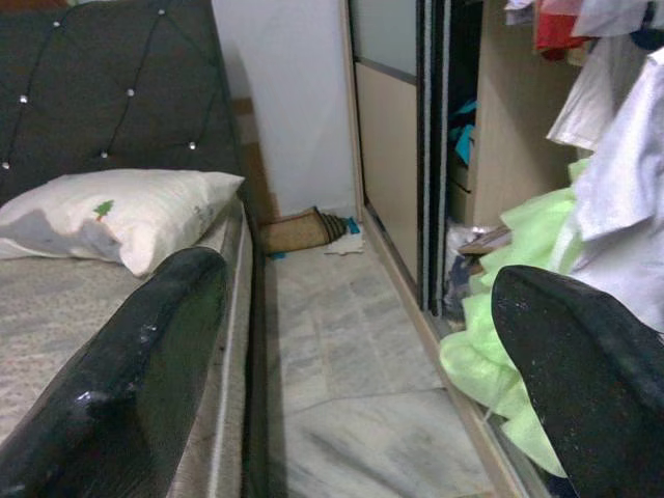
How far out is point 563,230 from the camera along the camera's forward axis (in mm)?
580

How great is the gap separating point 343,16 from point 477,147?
0.864 m

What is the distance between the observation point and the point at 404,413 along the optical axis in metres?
0.999

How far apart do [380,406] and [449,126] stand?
2.276 feet

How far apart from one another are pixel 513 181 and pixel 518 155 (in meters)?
0.063

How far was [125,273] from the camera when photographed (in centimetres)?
94.4

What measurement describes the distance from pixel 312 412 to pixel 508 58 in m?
0.918

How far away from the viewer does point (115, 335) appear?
0.212 feet

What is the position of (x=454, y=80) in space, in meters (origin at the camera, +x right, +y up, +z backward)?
(0.271, 0.386, -0.956)

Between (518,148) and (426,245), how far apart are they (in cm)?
31.2

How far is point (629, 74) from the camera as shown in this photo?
0.620 metres

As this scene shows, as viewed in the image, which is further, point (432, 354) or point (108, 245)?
point (432, 354)

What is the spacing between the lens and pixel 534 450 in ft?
2.023

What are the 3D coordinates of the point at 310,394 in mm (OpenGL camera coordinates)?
(-63, -366, -1075)

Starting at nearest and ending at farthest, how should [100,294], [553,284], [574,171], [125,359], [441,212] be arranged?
[125,359], [553,284], [574,171], [100,294], [441,212]

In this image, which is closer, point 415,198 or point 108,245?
point 108,245

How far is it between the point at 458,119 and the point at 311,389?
0.770 m

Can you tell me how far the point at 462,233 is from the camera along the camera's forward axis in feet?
3.450

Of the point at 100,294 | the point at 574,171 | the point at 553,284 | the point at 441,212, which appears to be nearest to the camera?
the point at 553,284

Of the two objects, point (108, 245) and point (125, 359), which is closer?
point (125, 359)

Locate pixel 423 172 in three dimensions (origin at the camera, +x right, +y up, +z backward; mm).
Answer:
(208, 184, -998)

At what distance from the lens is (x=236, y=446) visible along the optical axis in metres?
0.624

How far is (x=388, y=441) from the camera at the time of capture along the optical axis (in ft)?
3.091
